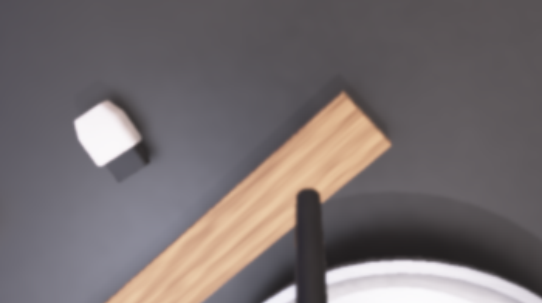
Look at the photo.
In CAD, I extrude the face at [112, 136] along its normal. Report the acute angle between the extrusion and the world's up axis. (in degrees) 1
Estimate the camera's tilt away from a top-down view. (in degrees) 19
